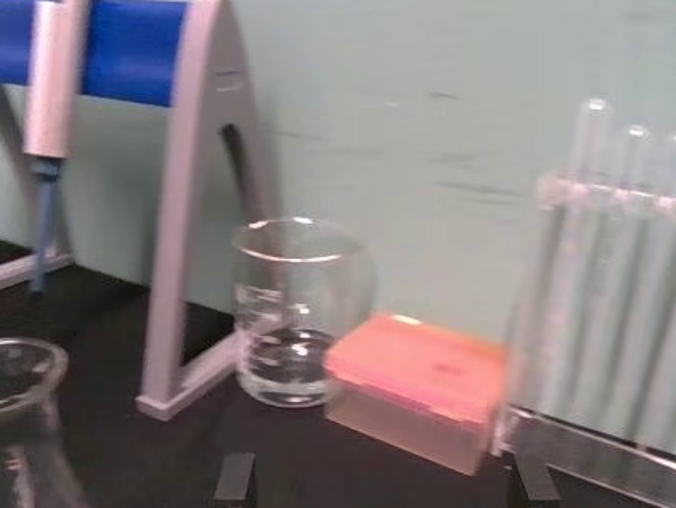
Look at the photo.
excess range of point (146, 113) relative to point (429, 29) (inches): 6.1
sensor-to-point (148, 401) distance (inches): 17.1
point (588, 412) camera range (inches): 17.3
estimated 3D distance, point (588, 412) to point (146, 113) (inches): 17.5
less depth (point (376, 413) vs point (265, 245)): point (376, 413)
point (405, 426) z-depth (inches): 16.1
